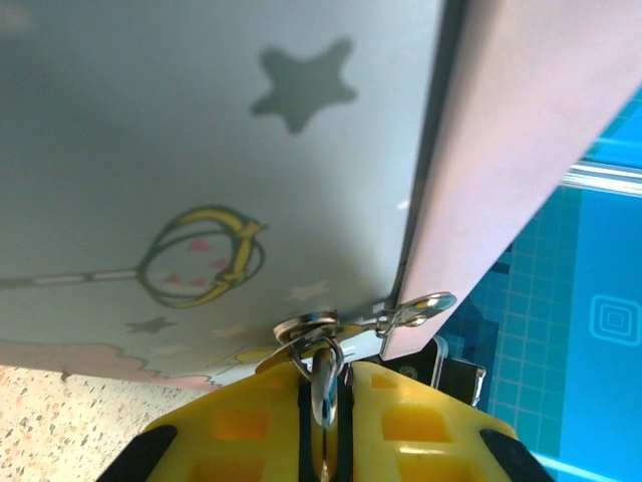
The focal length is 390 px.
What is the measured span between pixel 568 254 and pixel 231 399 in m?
0.78

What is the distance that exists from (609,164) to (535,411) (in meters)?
0.46

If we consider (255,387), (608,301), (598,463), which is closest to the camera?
(255,387)

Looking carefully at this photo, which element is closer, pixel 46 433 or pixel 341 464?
pixel 341 464

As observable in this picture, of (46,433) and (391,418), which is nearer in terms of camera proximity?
(391,418)

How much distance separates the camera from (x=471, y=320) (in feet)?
2.25

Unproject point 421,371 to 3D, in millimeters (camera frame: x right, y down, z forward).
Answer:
(47, 61, 183)

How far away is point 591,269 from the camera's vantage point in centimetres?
68.5

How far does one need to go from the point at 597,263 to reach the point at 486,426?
0.78 metres

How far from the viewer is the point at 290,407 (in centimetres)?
7.0

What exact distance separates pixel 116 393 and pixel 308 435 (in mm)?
155

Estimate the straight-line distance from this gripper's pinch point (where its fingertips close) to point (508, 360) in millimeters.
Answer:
667

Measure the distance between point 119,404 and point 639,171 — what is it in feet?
2.83

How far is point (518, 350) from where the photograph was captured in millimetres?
658

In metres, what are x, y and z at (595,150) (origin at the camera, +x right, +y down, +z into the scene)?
(0.490, -0.161, 0.690)

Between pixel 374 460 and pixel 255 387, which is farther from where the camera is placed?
pixel 255 387

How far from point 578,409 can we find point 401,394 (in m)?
0.71

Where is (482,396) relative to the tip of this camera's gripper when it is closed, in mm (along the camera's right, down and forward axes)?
(266, 224, 550)

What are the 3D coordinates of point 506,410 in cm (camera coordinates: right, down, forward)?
(30.2, 27.7, 63.1)

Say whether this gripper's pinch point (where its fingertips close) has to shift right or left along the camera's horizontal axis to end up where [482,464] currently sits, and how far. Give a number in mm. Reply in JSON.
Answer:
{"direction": "right", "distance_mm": 22}

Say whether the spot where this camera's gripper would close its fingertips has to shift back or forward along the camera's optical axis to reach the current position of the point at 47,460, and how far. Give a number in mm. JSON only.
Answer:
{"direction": "forward", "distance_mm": 55}

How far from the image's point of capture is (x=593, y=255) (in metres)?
0.69

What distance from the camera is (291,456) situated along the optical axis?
0.06 m

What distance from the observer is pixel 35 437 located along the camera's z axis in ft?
0.46

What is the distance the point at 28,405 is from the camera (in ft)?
0.44

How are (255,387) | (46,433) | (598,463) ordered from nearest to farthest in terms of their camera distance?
(255,387) → (46,433) → (598,463)

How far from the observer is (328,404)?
0.197 ft
